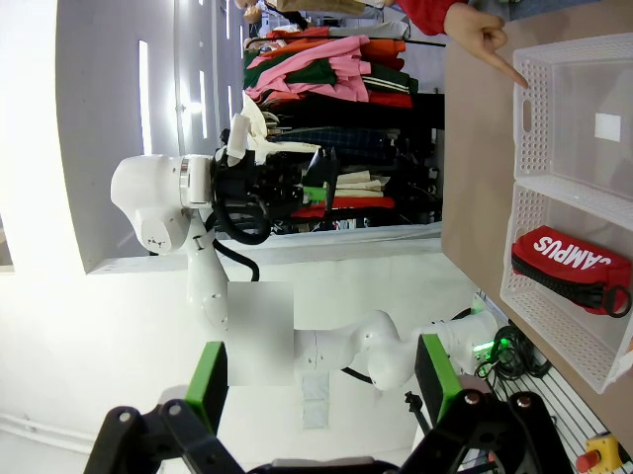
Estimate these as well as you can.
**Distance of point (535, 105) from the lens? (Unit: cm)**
46.8

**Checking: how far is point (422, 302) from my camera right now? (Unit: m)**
2.119

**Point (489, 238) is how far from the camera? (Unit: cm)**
74.1

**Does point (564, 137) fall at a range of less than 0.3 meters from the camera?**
no

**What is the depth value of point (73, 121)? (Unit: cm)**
158.0

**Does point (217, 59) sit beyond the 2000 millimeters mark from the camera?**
yes

